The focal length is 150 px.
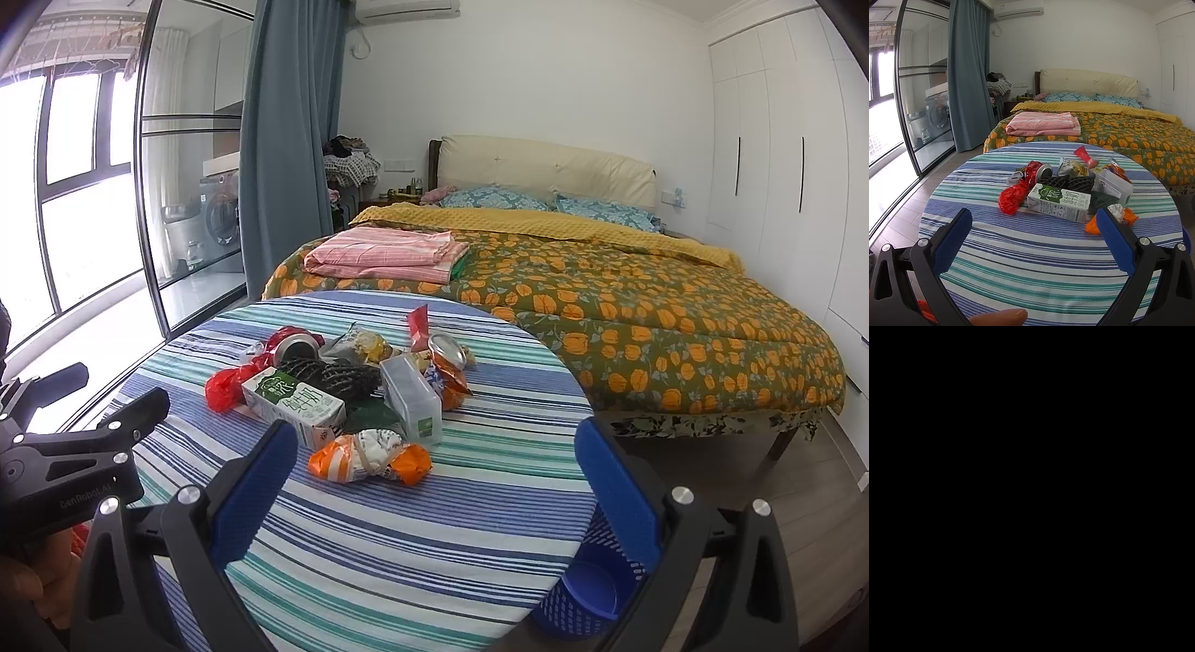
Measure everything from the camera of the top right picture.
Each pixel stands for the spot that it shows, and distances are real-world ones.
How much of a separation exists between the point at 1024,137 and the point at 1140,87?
261.9 centimetres

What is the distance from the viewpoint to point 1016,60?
220.2 cm

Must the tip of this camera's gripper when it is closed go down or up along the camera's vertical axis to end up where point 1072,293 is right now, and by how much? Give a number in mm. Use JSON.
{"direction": "down", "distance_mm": 141}

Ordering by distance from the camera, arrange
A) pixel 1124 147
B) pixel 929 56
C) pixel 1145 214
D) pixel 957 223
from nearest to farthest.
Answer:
pixel 957 223
pixel 1145 214
pixel 1124 147
pixel 929 56

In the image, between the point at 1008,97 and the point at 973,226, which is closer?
the point at 973,226

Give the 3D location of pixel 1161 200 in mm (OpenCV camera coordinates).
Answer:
(336, 95, 284)

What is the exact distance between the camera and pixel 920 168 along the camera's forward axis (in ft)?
4.25

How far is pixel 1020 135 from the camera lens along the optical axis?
70.9 cm

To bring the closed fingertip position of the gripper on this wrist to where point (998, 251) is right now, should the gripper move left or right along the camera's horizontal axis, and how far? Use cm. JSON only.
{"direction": "left", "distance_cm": 5.9}

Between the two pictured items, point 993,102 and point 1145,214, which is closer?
point 1145,214

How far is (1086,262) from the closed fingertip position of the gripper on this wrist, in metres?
0.16

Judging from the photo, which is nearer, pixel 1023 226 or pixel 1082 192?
pixel 1023 226

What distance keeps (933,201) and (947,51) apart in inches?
69.46

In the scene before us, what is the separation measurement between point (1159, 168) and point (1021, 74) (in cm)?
247.9

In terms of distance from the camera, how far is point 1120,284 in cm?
14.5

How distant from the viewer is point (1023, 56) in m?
2.15

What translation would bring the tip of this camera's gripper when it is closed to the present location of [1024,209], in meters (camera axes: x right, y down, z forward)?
(-0.017, 0.058, 0.185)

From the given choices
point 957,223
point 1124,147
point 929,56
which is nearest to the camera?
point 957,223

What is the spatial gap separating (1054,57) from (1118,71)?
110.4 centimetres

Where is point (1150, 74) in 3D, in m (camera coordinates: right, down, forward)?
(2.108, -1.610, 1.774)

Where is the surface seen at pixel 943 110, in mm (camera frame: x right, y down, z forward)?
(-1402, -839, 2053)

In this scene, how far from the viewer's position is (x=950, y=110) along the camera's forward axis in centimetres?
154.1

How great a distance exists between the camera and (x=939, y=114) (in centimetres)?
208.5

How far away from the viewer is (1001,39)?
6.656ft

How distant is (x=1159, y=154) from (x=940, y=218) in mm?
882

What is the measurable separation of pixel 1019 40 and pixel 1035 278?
2917mm

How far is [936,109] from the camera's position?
2.07m
